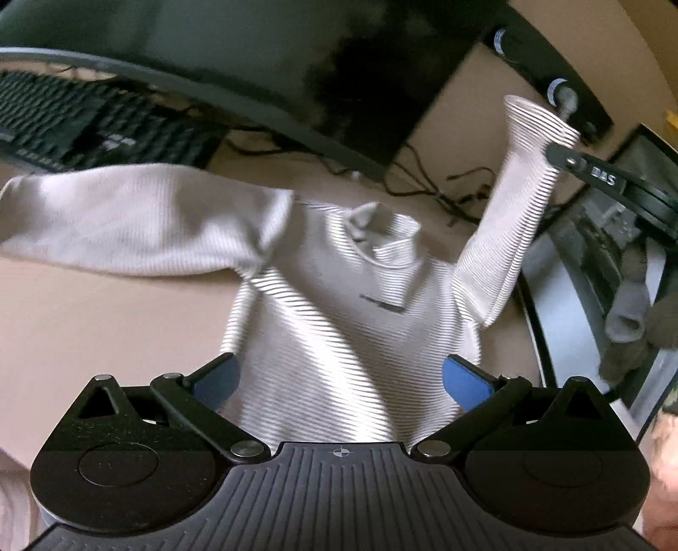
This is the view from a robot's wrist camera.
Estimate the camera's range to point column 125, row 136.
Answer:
About 25.6 centimetres.
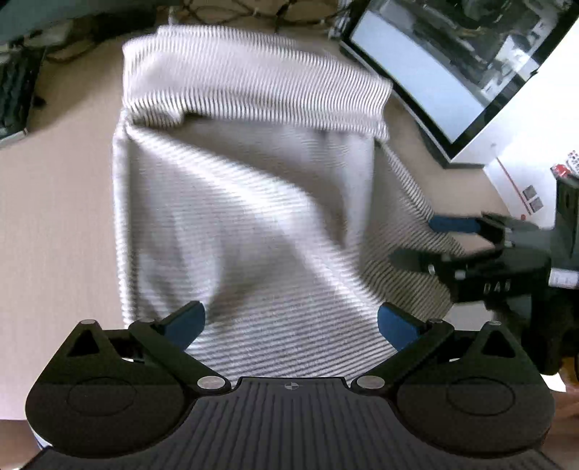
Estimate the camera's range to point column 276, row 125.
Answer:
About 24.9 centimetres.
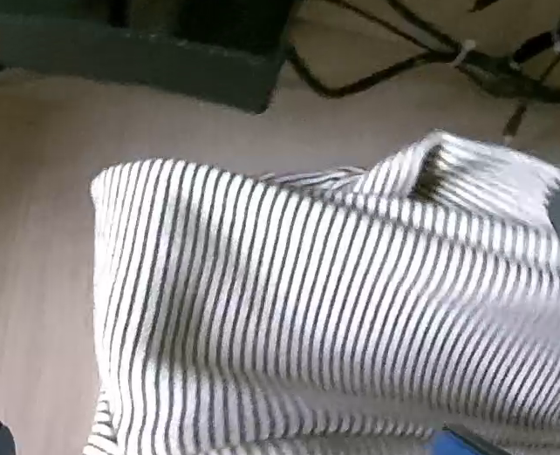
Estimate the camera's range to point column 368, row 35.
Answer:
About 41.4 centimetres.
